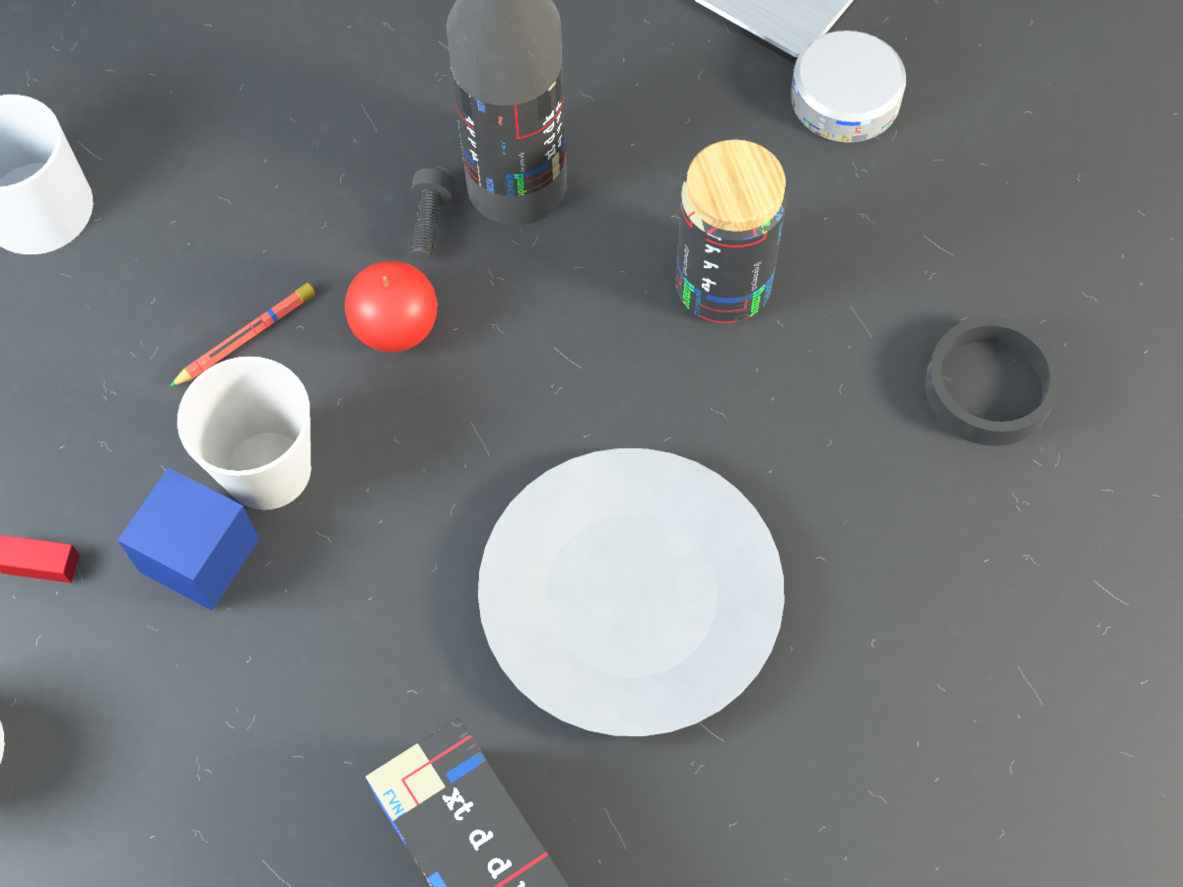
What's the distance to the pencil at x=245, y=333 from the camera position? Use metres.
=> The depth is 1.24 metres.
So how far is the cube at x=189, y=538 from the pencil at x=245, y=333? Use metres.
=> roughly 0.19 metres
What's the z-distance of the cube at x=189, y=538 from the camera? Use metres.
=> Somewhere near 1.12 metres.
